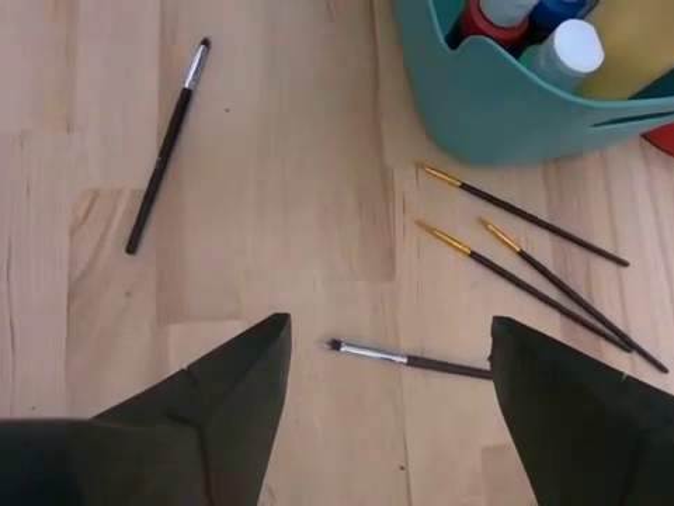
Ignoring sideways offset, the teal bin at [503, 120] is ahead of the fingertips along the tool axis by 13.9 centimeters.
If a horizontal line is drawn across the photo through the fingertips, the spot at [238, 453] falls below it.
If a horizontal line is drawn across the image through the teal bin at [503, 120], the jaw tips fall below it.
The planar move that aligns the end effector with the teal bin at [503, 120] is 6.4 centimeters to the right and 3.9 centimeters up.
